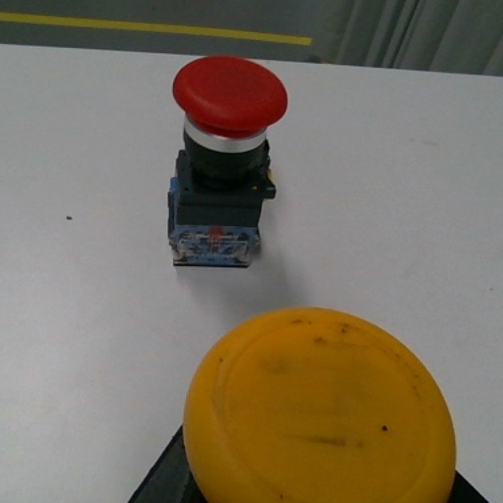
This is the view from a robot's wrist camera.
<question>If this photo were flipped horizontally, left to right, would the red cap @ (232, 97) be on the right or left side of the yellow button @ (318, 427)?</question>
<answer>Right.</answer>
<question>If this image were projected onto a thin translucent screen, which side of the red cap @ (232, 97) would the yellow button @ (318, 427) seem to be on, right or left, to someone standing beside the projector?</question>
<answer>Right.</answer>
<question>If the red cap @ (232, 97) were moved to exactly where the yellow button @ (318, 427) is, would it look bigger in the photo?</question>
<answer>Yes.</answer>
